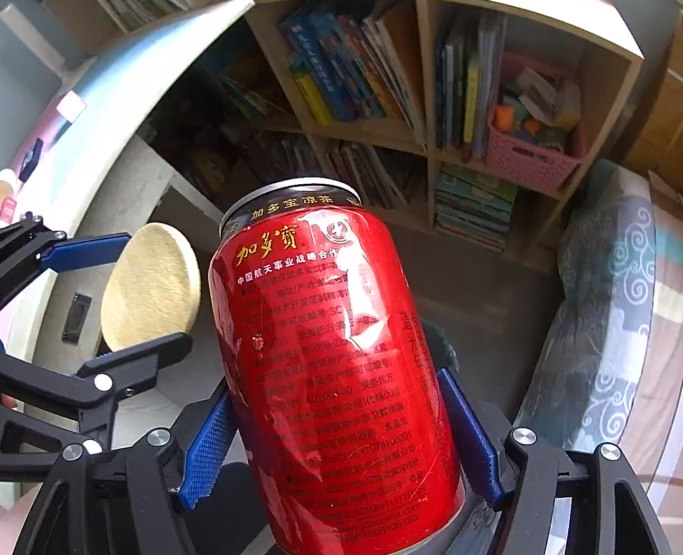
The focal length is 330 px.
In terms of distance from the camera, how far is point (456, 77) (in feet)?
1.39

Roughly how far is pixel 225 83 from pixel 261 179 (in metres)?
0.38

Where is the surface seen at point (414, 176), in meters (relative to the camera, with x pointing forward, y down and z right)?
(0.970, -0.319, 0.230)

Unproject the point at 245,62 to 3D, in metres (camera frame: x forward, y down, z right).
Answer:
(0.629, -0.518, -0.229)

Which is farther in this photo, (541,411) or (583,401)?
(541,411)

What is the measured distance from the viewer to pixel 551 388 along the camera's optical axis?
51.3 centimetres

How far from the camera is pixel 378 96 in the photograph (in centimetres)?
60.5

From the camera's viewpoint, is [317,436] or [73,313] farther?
[73,313]

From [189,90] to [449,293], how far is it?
2.978ft

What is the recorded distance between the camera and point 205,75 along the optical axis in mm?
606

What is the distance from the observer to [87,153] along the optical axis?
0.922 feet

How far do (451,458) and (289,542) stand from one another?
0.05 metres

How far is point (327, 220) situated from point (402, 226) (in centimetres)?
92.9

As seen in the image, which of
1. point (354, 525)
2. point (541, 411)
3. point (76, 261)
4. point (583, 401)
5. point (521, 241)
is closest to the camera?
point (354, 525)

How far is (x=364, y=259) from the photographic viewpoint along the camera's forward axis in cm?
8.3

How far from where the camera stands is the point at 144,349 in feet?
0.36

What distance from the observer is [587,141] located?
0.39 m

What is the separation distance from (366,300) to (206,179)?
82.3cm

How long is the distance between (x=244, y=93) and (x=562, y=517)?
1027mm

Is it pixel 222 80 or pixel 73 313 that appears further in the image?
pixel 222 80

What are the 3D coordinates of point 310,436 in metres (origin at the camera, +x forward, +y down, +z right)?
(0.067, 0.036, -0.007)

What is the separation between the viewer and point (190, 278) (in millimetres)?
134

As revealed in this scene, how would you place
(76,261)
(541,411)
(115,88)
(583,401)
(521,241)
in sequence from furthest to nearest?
(521,241) → (541,411) → (583,401) → (115,88) → (76,261)
